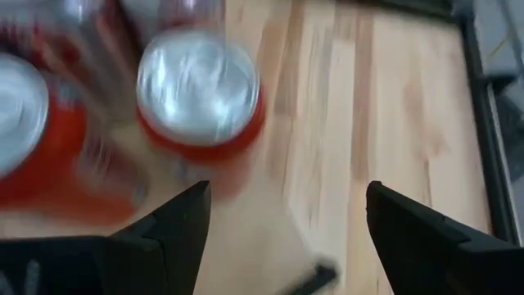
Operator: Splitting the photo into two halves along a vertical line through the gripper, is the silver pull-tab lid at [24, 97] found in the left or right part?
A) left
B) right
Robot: A) left
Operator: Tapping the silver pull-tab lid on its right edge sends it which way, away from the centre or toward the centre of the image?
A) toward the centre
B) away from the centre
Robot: B) away from the centre
